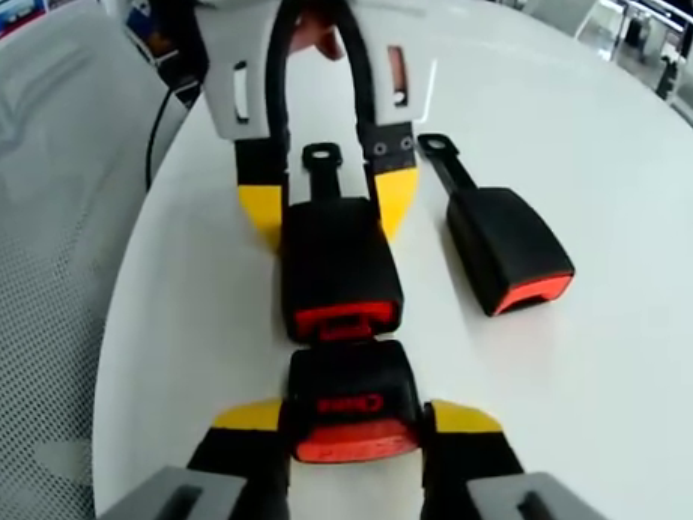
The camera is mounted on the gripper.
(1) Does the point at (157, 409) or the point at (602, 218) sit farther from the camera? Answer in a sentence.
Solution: It would be the point at (602, 218).
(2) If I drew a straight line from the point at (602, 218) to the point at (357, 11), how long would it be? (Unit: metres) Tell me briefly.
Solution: Around 0.228 meters, point to point.
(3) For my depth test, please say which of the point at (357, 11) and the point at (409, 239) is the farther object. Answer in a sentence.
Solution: The point at (409, 239) is more distant.
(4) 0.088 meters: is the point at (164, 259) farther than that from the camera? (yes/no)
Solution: Yes
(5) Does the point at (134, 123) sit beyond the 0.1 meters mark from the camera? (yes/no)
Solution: Yes
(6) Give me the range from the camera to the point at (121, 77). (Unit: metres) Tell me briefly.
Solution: 0.214 meters, roughly.
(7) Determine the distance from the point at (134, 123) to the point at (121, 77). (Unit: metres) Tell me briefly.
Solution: Estimated: 0.057 meters.
